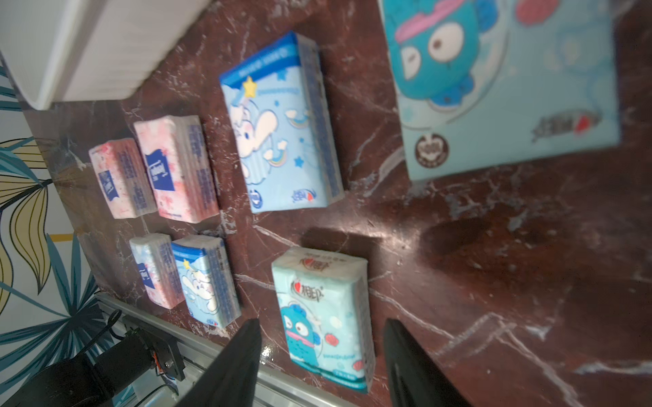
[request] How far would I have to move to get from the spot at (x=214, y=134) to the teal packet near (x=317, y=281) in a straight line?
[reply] About 13.1 cm.
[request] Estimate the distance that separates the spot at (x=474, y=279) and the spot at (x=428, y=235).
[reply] Roughly 2.7 cm.
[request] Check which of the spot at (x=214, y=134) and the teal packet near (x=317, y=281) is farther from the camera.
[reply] The spot at (x=214, y=134), by depth.
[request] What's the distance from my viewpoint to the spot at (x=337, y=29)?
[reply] It's roughly 11.0 cm from the lens.
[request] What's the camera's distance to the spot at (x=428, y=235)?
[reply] Close to 11.4 cm.
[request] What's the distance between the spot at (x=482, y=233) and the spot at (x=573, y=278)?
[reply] Roughly 3.3 cm in a straight line.
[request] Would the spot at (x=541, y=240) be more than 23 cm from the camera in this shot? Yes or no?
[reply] no
